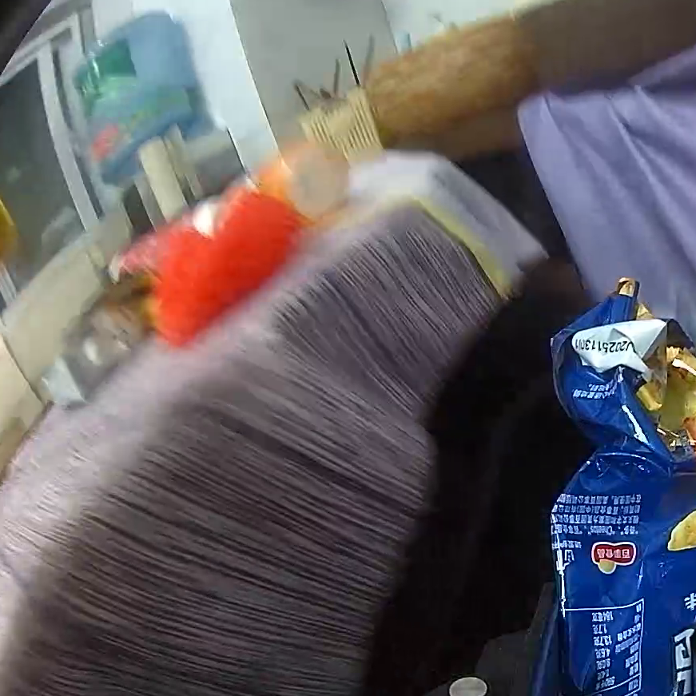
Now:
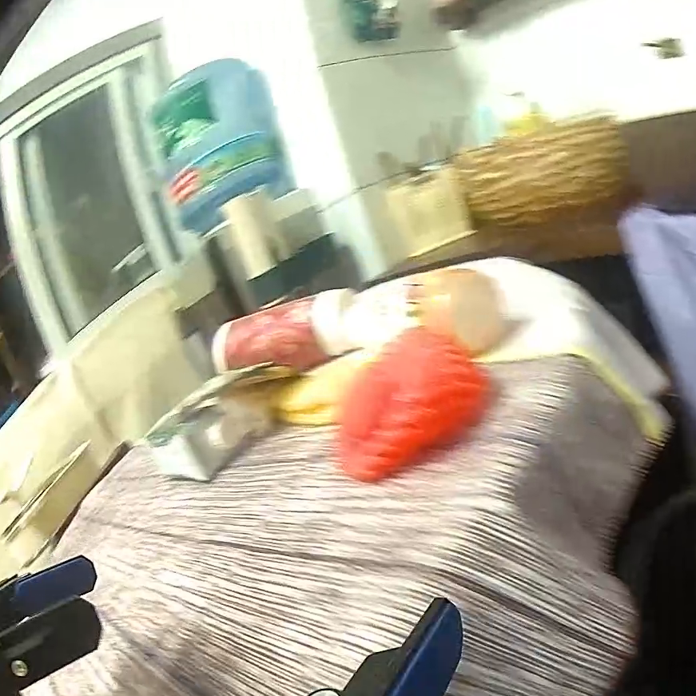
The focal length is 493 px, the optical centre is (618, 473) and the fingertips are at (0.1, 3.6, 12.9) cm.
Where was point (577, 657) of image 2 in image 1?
[349, 512]
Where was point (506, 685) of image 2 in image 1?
[262, 546]
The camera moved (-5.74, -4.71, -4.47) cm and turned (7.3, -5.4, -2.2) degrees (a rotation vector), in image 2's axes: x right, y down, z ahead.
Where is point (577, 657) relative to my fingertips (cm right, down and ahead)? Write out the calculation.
Same point in image 1: (349, 512)
Lens distortion: too large to triangulate
Estimated depth ≈ 19.3 cm
Right of the camera ≈ -1.7 cm
Down from the camera ≈ 7.6 cm
Offset = (right, down, depth) - fingertips = (-1.7, 7.6, 19.3) - (0.1, 3.6, 12.9) = (-1.8, 4.0, 6.4) cm
Between the fingers? no
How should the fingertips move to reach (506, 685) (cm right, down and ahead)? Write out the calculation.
Same point in image 1: (262, 546)
Lens distortion: too large to triangulate
Estimated depth ≈ 17.6 cm
Right of the camera ≈ -4.4 cm
Down from the camera ≈ 8.3 cm
Offset = (right, down, depth) - fingertips = (-4.4, 8.3, 17.6) - (0.1, 3.6, 12.9) = (-4.5, 4.7, 4.7) cm
Between the fingers? no
